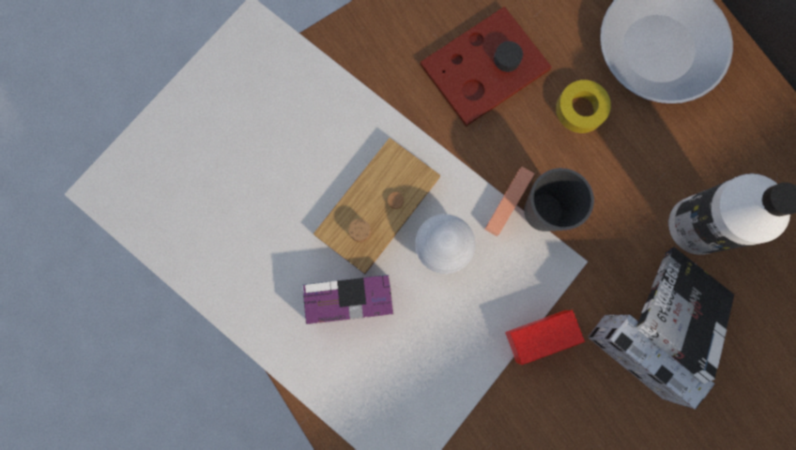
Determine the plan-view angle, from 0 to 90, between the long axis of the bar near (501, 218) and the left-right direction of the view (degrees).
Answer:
59
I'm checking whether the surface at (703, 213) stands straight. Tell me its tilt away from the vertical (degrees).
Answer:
0
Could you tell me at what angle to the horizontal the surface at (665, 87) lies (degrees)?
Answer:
30
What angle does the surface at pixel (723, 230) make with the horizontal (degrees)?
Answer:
89
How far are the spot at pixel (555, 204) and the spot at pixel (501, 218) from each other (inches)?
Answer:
2.8
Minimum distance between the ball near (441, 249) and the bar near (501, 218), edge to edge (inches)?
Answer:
0.9
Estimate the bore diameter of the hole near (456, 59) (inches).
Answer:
0.6
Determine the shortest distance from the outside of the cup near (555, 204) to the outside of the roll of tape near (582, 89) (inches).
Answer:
3.2
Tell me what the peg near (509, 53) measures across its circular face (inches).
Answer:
1.3
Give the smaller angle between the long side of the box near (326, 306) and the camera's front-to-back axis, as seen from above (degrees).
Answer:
83
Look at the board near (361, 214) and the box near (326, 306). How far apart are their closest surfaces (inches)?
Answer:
0.2
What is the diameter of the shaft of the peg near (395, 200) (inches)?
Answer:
0.7
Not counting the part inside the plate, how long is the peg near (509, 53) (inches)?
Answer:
0.6
